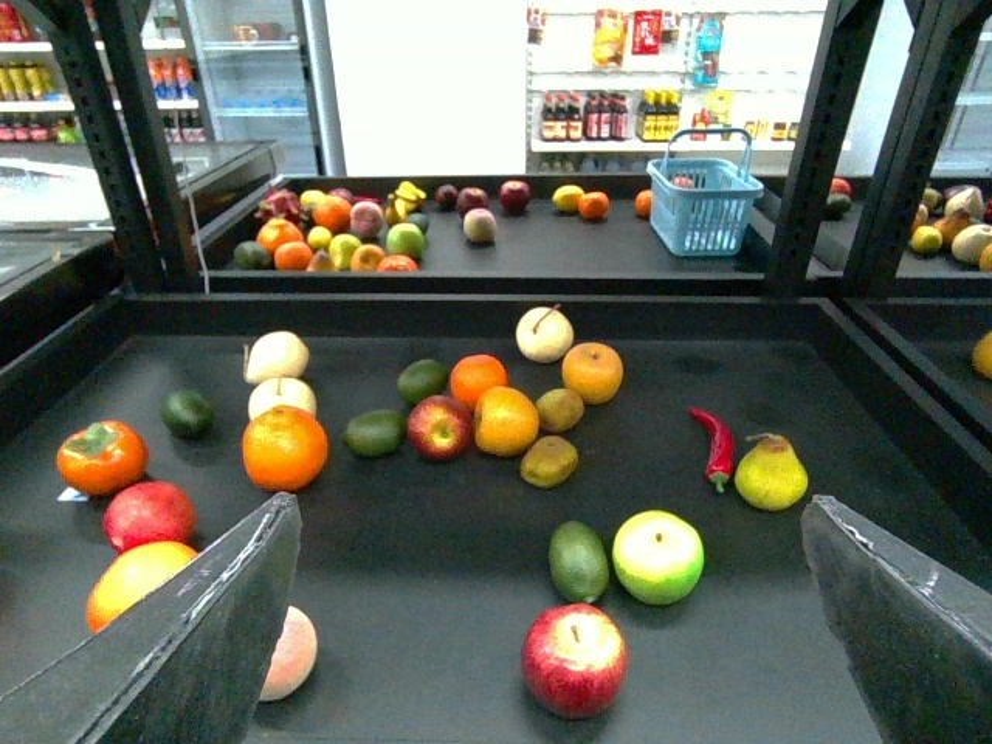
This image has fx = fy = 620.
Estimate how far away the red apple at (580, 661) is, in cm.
48.4
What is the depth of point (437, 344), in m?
1.041
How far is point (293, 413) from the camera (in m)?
0.716
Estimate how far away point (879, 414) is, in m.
0.838
